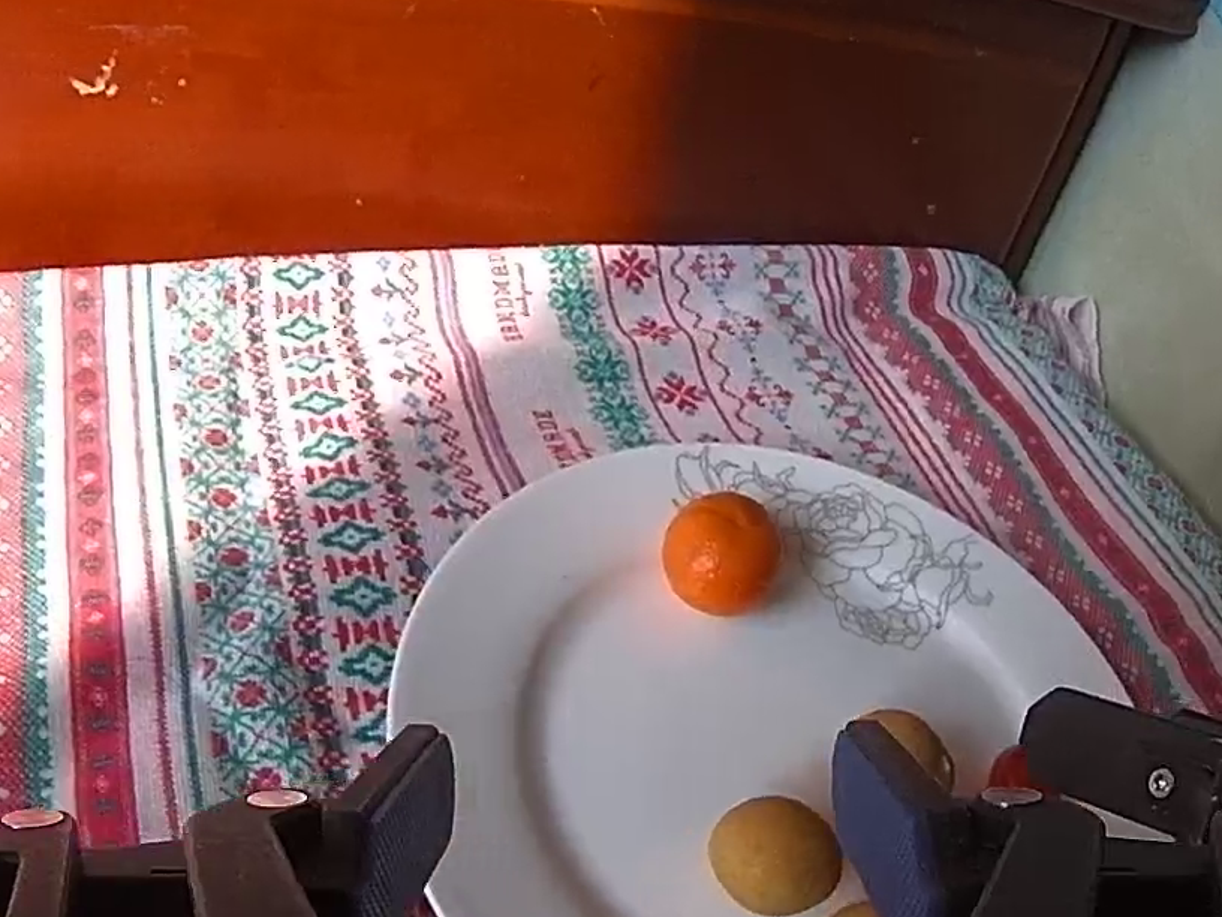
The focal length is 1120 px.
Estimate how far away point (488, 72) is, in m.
0.342
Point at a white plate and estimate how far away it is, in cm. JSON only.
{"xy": [607, 718], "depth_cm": 26.9}
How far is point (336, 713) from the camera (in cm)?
25.4
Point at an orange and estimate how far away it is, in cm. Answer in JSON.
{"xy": [722, 550], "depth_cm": 28.7}
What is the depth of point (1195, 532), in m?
0.371
